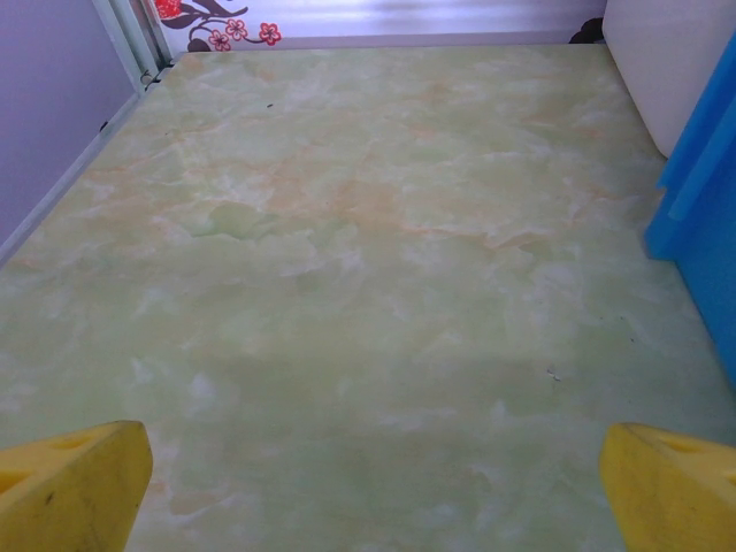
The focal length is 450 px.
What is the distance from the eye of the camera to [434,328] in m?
0.190

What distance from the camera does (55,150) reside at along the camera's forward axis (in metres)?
0.349

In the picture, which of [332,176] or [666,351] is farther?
[332,176]

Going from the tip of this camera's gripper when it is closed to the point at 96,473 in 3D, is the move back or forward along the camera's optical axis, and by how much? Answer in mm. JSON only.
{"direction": "back", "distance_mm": 18}

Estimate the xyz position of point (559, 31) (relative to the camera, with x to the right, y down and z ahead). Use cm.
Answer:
(16.4, -20.9, 38.4)

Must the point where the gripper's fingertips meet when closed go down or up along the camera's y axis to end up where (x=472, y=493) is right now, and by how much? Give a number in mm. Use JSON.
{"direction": "down", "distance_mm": 42}

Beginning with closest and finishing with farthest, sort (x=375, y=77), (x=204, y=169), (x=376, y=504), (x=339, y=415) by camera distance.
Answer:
(x=376, y=504)
(x=339, y=415)
(x=204, y=169)
(x=375, y=77)

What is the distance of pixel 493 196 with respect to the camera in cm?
24.2

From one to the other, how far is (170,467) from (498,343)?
5.20 inches

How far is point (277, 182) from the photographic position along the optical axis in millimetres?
263

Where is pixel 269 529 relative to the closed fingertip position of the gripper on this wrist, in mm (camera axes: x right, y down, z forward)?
(-33, 52, 50)

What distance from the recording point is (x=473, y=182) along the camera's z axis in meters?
0.250

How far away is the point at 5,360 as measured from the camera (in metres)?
0.195

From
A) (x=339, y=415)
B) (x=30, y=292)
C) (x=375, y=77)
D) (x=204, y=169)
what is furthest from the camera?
(x=375, y=77)

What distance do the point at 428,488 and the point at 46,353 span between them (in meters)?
0.171

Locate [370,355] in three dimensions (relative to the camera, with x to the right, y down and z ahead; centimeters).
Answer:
(0.1, 3.3, 18.4)

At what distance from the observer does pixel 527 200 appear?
0.237 m

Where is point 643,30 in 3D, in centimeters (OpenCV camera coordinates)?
(16.7, -14.9, 27.2)

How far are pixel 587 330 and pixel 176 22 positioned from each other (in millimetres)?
436

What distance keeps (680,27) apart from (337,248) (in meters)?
0.207

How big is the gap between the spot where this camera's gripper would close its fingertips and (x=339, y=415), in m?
0.077

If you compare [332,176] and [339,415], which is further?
[332,176]

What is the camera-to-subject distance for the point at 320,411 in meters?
0.170

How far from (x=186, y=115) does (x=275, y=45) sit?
14.6cm

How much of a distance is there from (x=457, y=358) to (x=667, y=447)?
4.13 inches

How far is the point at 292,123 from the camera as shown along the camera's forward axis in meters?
0.303

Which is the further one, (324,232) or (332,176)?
(332,176)
